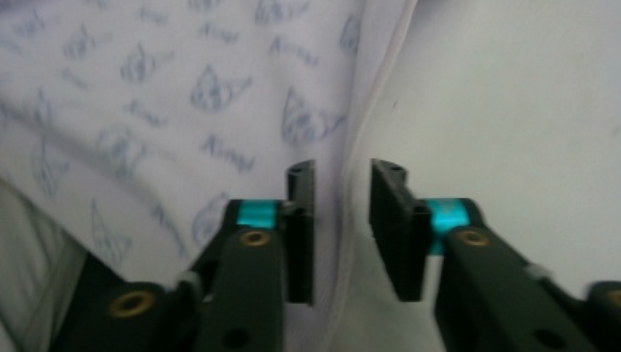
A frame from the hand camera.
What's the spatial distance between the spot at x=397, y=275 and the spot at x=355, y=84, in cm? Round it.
Straight line: 9 centimetres.

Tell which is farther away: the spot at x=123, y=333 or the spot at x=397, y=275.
The farther one is the spot at x=397, y=275.

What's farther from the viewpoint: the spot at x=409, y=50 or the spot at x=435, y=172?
The spot at x=409, y=50 lies farther out.

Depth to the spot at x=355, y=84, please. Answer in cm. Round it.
Depth: 14 centimetres.

